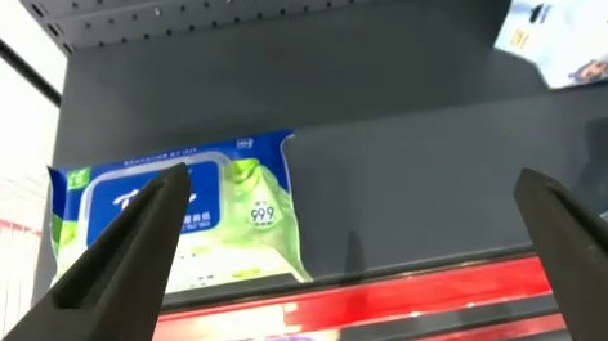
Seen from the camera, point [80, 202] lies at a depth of 31.8 centimetres.
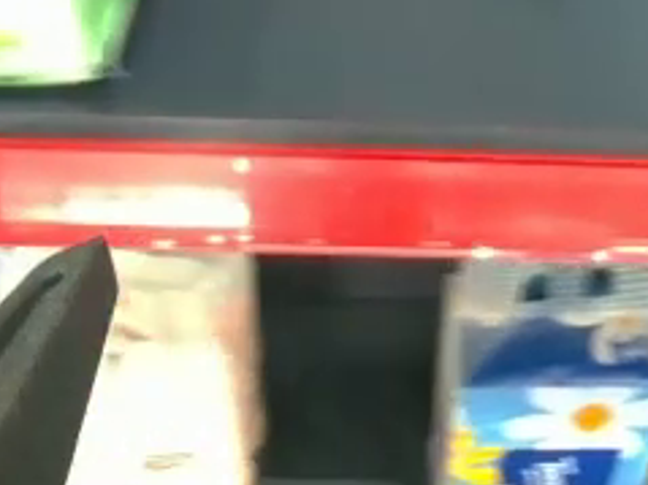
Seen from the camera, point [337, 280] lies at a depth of 78.7 centimetres.
